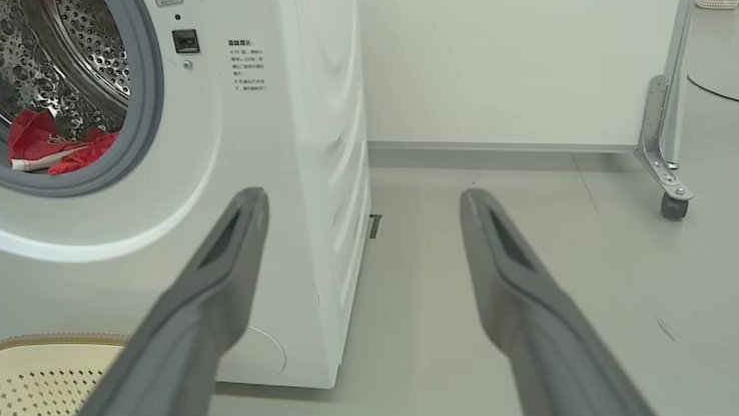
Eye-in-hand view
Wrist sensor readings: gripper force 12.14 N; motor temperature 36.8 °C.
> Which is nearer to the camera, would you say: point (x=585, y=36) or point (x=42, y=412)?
point (x=42, y=412)
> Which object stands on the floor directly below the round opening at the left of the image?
A cream-coloured perforated basket is below the round opening.
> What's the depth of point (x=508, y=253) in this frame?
approximately 3.9 inches
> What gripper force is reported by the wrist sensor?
The reported gripper force is 12.14 N.
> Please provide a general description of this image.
The image shows two gripper fingers in front of a white front-loading washing machine with its drum exposed, a perforated basket, and a white panel on a wheeled metal frame standing on a pale grey floor.
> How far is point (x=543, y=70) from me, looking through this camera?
approximately 40.6 inches
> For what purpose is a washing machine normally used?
Laundering clothes and linens
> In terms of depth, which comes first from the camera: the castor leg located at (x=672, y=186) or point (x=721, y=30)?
the castor leg located at (x=672, y=186)
